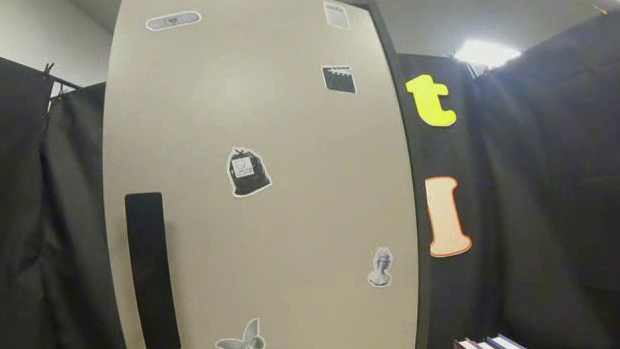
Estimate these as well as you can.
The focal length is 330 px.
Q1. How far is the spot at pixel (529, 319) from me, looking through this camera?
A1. about 82.8 centimeters

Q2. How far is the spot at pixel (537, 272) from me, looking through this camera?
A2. about 86.4 centimeters

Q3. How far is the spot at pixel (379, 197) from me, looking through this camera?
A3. about 35.6 centimeters

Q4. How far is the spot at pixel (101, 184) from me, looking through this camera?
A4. about 92.8 centimeters

